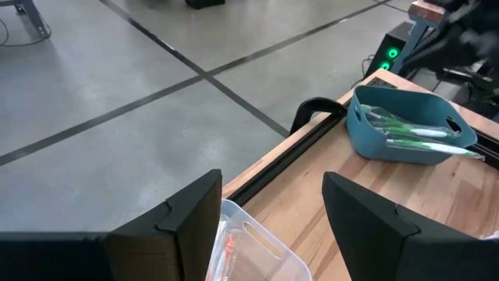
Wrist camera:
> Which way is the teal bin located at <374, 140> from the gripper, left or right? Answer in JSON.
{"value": "right"}
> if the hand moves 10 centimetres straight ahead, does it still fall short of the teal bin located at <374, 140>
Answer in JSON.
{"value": true}
